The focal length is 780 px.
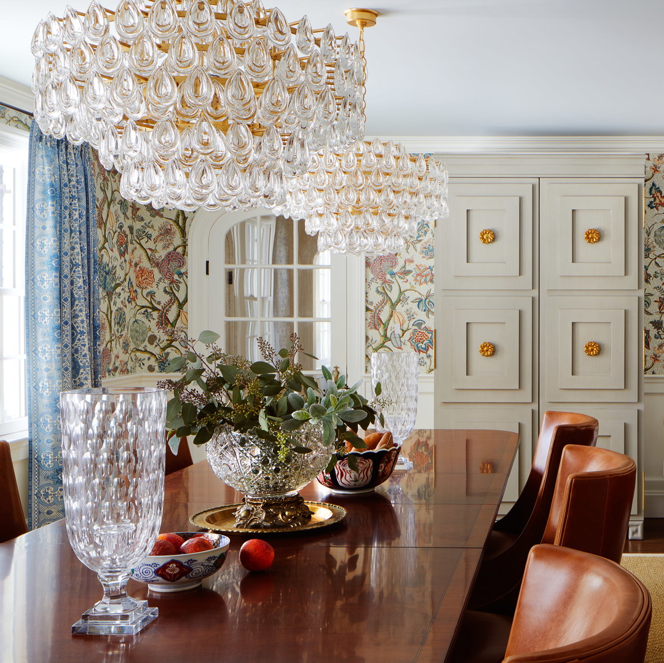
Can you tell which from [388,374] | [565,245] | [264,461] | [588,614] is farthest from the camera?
[565,245]

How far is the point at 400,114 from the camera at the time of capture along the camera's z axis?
435 centimetres

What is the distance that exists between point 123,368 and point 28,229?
1.43 metres

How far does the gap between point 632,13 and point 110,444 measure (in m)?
2.64

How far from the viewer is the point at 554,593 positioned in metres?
1.08

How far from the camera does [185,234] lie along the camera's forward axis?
5223 millimetres

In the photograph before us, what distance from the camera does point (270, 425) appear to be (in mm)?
1664

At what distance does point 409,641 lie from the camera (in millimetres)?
1099

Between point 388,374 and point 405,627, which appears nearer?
point 405,627

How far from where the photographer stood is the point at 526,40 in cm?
312

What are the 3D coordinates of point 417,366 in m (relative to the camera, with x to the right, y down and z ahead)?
(0.27, 0.11, 2.47)

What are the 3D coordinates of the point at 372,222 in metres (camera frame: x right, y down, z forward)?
(0.15, -0.41, 2.93)

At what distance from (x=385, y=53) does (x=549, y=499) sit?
6.56ft

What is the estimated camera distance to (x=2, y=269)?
12.9 ft

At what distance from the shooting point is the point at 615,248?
14.8ft

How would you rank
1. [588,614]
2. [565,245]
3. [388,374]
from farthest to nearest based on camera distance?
1. [565,245]
2. [388,374]
3. [588,614]

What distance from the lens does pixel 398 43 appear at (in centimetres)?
318

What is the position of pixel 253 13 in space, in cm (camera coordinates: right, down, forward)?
(-18, -73, 177)

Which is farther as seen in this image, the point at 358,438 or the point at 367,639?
the point at 358,438

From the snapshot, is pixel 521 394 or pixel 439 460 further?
pixel 521 394

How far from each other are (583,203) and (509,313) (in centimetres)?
78

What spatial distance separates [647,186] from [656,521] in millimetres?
2179

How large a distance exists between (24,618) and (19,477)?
112 inches
